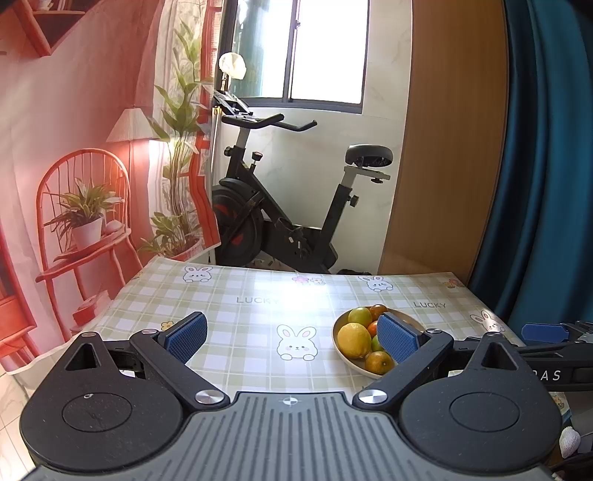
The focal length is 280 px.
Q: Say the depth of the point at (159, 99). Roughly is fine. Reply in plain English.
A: Seen from the camera, the point at (159, 99) lies at a depth of 87 centimetres.
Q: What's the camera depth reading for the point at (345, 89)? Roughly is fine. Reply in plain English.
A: In camera coordinates, the point at (345, 89) has a depth of 138 centimetres.
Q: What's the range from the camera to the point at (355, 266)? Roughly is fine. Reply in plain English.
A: The point at (355, 266) is at a depth of 163 centimetres.
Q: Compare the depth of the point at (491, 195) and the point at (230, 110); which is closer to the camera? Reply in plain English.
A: Weighing the point at (491, 195) against the point at (230, 110) for camera distance, the nearer is the point at (491, 195).
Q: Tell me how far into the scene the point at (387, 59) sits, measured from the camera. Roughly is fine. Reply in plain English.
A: The depth of the point at (387, 59) is 112 centimetres.
